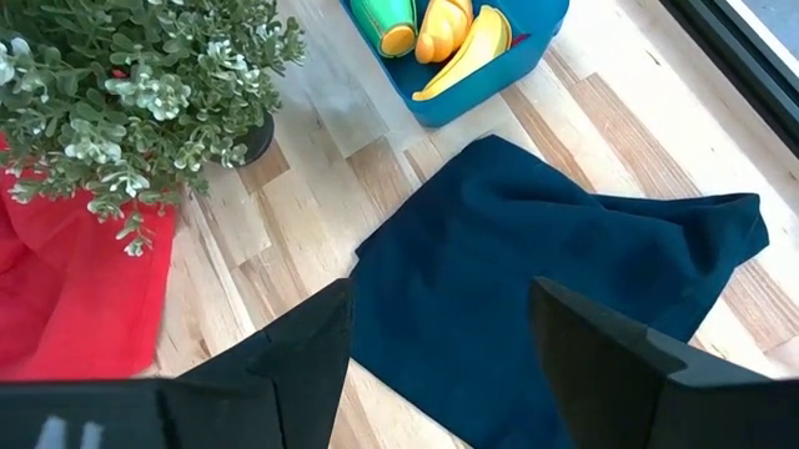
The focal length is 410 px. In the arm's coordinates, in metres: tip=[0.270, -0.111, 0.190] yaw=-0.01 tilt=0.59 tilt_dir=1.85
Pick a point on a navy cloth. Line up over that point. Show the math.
Navy cloth: pixel (487, 275)
Going straight down, the gripper lands at: (472, 302)
Gap right in the picture ≈ 0.011 m
Gap up in the picture ≈ 0.019 m
Picture right, in the arm's axes = (cos(yaw), sin(yaw)) = (cos(-0.01), sin(-0.01)) = (1.000, -0.010)
Picture up, in the arm's axes = (-sin(yaw), cos(yaw)) = (0.010, 1.000)
Move = gap right × picture right + gap up × picture up = 0.011 × (1.000, -0.010) + 0.019 × (0.010, 1.000) = (0.011, 0.019) m
Goal = tip + move = (0.270, -0.111) + (0.011, 0.019) = (0.281, -0.092) m
Distance to move = √(0.011² + 0.019²) = 0.022 m
Lined up before the move (within 0.02 m)? 0.022 ≥ 0.02, so no
